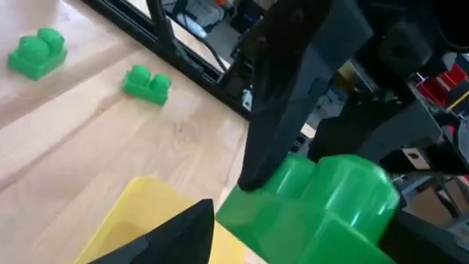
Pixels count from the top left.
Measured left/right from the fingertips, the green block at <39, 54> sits 0.259m to the left.
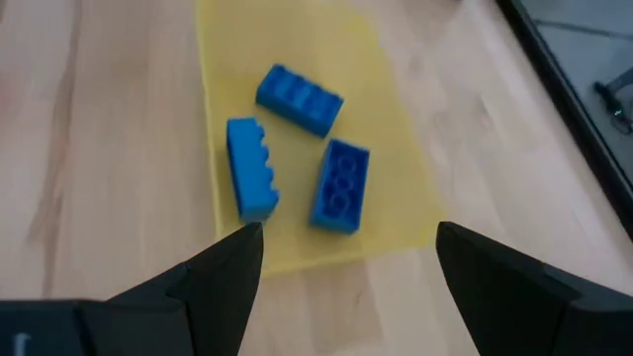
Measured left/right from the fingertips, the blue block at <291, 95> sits 0.031m to the left.
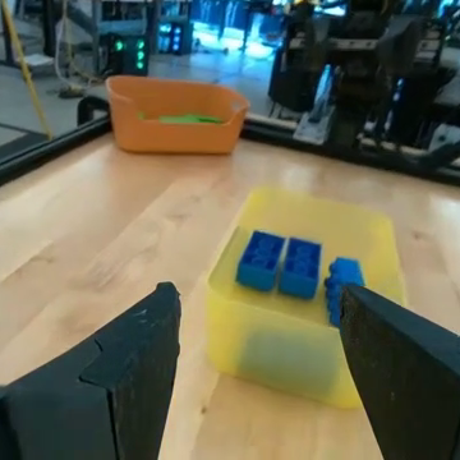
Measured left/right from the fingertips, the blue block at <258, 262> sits 0.022m to the right.
